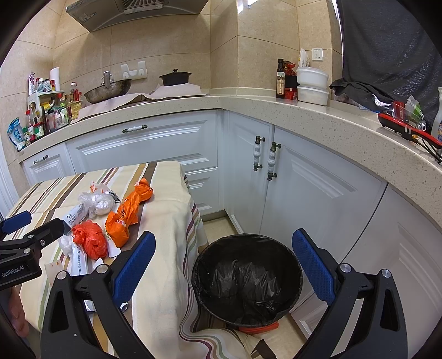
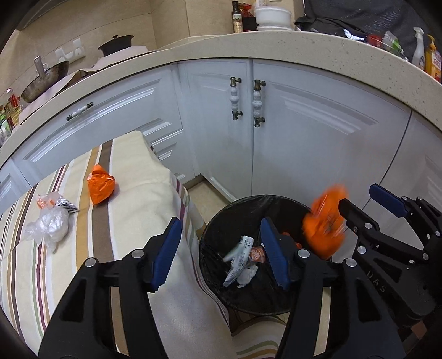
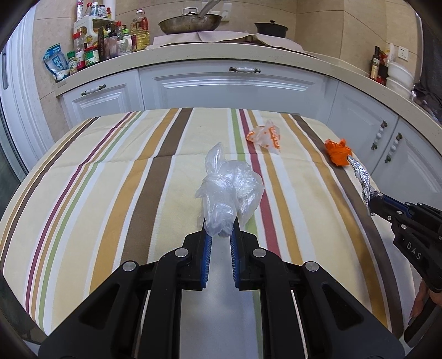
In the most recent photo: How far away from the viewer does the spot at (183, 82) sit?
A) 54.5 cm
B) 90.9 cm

A

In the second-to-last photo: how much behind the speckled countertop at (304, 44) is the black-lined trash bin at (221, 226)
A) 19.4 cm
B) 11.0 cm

A

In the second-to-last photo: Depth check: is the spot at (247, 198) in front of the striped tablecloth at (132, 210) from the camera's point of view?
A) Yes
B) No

B

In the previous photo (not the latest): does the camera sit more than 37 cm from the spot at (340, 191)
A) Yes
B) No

B

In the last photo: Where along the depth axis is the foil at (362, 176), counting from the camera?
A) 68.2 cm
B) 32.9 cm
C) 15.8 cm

C

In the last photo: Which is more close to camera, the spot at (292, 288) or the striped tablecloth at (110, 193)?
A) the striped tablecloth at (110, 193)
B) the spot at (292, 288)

B

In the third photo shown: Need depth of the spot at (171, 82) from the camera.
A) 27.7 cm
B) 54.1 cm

B

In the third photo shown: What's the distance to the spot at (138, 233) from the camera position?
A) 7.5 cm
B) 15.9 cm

B

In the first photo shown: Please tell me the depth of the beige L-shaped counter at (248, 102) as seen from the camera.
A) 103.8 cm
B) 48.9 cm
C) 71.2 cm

B

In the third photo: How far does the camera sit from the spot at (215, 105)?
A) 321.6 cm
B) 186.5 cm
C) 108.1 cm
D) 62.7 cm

D

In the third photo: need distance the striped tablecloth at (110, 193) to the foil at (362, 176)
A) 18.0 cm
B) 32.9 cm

B

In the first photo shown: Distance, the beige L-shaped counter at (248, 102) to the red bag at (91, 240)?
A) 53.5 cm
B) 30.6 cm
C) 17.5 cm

A

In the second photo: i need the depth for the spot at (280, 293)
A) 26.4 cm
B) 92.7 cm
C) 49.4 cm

A

